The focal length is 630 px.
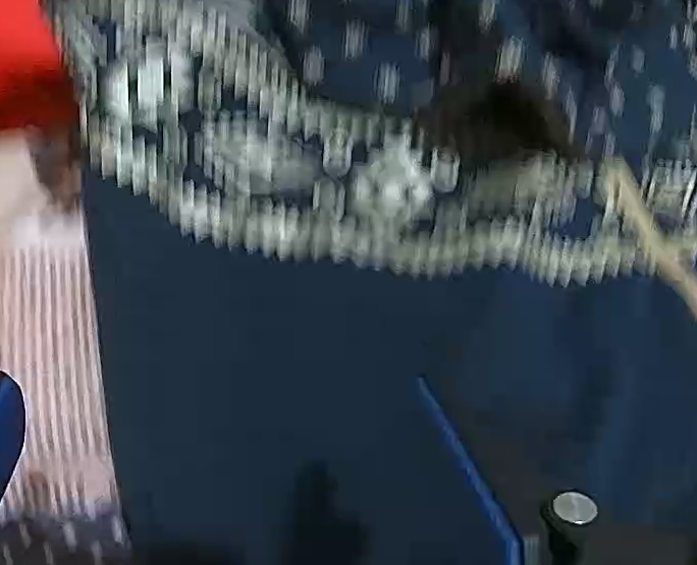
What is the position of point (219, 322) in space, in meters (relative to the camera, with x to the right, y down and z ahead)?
(-0.041, 0.013, 0.196)

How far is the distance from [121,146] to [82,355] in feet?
0.249

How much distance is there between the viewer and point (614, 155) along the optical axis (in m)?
0.255

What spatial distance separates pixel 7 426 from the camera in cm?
9.3

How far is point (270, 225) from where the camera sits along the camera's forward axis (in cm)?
21.1

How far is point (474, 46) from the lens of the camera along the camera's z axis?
23.5cm

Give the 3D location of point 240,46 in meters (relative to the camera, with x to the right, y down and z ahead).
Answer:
(-0.041, -0.094, 0.233)

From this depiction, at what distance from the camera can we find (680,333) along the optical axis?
207mm

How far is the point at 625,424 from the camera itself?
18.2 cm

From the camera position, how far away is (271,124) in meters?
0.229

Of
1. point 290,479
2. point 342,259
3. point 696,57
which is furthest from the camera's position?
point 696,57

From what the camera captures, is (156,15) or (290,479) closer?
(290,479)

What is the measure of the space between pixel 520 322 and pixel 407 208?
2.30 inches

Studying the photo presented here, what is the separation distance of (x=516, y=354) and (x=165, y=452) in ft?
0.368

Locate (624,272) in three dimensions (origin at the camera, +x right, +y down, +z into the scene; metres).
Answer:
(0.104, -0.002, 0.219)

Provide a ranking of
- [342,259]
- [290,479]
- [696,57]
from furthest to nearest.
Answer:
1. [696,57]
2. [342,259]
3. [290,479]

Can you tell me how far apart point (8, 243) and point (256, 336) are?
0.105 metres

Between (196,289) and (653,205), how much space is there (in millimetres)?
197

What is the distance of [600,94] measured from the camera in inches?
10.42

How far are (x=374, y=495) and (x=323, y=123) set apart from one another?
137 mm

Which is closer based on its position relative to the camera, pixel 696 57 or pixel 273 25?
pixel 273 25

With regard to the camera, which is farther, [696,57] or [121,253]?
[696,57]

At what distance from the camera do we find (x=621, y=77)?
0.275 metres
